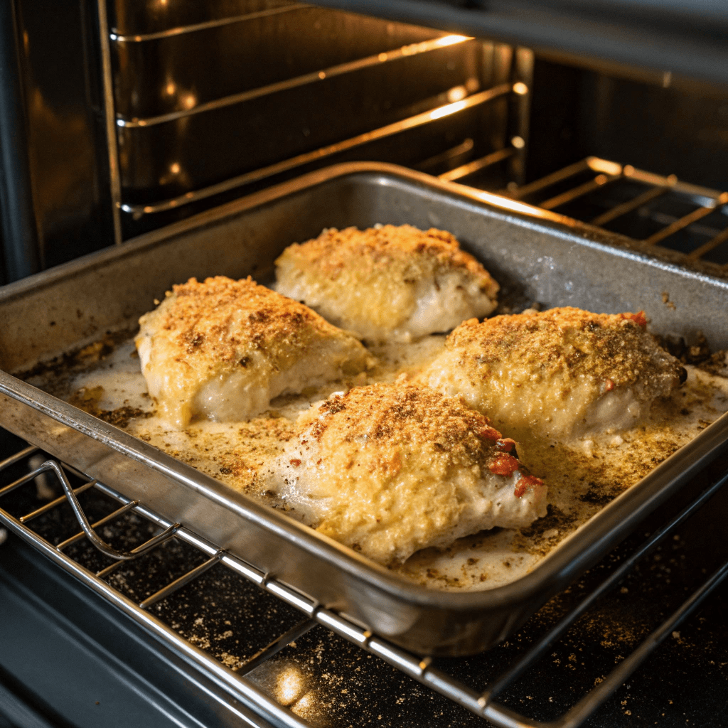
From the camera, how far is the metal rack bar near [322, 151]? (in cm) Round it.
78cm

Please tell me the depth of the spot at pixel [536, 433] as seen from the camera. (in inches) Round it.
25in

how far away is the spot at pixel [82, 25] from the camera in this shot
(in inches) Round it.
26in

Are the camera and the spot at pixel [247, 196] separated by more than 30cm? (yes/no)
yes

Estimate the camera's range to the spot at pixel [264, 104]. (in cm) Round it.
74cm

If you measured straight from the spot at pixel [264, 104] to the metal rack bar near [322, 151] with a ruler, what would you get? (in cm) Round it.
6cm

